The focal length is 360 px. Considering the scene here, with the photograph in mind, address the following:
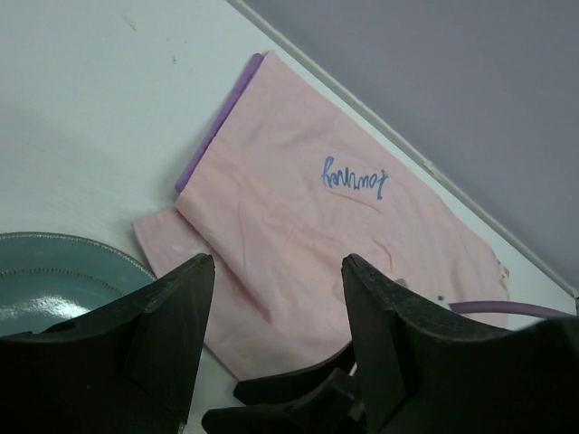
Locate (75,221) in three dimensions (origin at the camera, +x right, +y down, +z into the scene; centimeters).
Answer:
(-17.8, 0.0, 28.9)

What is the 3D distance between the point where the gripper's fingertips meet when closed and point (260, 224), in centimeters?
23.5

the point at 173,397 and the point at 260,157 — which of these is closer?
the point at 173,397

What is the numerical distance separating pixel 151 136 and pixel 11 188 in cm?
12.5

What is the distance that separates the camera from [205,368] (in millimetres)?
311

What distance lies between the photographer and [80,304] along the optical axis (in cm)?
26.4

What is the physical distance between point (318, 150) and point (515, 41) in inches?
10.61

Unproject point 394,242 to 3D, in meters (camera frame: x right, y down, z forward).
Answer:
(0.144, 0.029, 0.494)

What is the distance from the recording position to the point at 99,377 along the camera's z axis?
0.060 meters

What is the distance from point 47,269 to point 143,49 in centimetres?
25.0

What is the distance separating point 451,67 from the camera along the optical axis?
474 mm

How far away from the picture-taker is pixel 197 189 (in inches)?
13.78

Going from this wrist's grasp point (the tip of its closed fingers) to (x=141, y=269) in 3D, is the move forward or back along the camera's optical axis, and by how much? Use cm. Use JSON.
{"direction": "forward", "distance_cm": 14.6}

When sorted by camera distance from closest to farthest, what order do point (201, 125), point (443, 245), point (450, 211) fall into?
point (201, 125), point (443, 245), point (450, 211)

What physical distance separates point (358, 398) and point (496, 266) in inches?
21.19

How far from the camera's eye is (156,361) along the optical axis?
8.4 cm

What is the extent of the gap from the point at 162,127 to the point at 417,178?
0.400 meters

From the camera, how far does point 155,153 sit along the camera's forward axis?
0.345 meters

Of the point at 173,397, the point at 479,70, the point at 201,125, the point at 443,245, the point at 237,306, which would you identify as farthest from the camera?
the point at 443,245

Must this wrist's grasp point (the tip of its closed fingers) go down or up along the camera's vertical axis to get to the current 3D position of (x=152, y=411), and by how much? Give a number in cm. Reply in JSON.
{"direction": "down", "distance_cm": 2.8}

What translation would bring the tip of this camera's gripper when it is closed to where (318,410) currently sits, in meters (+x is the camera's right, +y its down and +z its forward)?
(0.022, 0.096, 0.059)

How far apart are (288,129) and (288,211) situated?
111 mm

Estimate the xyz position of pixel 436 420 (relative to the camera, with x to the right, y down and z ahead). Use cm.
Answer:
(2.5, 3.5, 6.1)

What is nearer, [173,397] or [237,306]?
[173,397]

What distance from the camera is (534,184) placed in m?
0.592

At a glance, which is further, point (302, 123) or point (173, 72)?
point (302, 123)

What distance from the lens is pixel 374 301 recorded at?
0.304 feet
